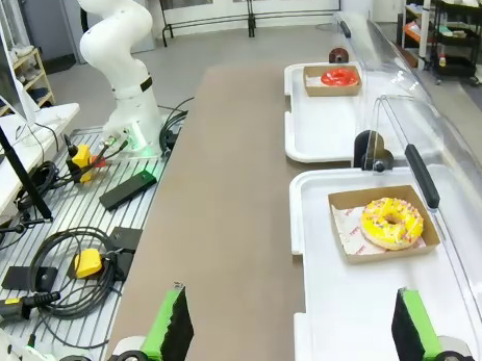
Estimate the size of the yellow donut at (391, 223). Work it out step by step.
Actual size ~ 9.3 cm
Opposite edges: (361, 223), (423, 223)
Size in the image = 423 - 361 = 62 px
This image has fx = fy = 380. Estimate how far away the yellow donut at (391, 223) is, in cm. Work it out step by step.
Distance from the camera = focal length * actual size / size in the image = 380 * 9.3 / 62 = 57.0 cm
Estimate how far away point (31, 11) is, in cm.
349.4
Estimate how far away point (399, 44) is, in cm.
349.4
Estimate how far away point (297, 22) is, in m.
3.925
